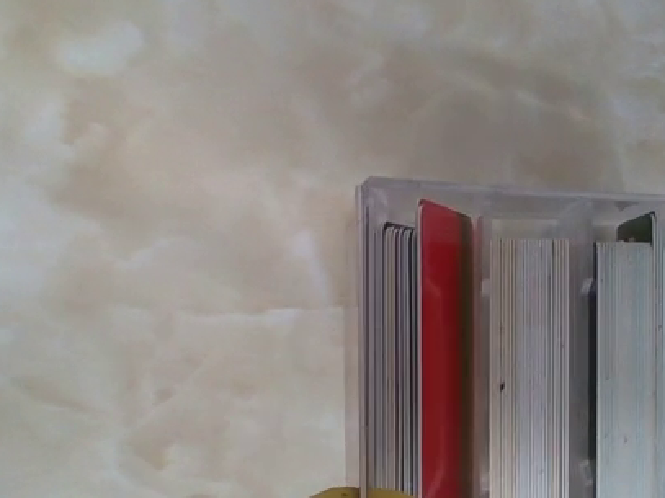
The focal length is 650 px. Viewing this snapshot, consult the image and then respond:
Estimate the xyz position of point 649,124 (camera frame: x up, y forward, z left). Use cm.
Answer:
(4.6, 23.4, -11.7)

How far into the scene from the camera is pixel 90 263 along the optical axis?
19.5cm

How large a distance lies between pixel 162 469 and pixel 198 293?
5.5 centimetres

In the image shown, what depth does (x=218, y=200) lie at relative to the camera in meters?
0.203

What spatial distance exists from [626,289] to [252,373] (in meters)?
0.113

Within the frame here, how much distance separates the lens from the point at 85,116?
0.197m

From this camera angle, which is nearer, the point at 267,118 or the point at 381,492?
the point at 381,492

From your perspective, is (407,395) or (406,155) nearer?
(407,395)

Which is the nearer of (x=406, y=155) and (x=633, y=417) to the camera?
(x=633, y=417)

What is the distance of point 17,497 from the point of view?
188mm

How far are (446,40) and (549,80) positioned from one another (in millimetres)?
40

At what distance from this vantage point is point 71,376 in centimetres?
19.3

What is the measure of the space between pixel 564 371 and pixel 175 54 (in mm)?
146

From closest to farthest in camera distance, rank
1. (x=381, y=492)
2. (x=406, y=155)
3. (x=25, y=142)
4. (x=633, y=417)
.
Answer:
(x=381, y=492) → (x=633, y=417) → (x=25, y=142) → (x=406, y=155)

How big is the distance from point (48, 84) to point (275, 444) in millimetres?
129

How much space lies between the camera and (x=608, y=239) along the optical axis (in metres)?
0.167

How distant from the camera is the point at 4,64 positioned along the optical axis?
0.632 ft

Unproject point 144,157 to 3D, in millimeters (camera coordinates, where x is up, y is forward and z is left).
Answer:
(28, 199, 57)

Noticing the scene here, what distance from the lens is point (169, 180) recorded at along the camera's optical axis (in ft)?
0.657

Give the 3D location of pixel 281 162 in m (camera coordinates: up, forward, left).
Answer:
(0.027, 0.207, 0.016)

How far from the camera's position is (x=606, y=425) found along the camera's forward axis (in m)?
0.161

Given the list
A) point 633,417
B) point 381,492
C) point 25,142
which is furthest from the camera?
point 25,142

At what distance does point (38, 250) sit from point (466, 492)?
0.138 meters
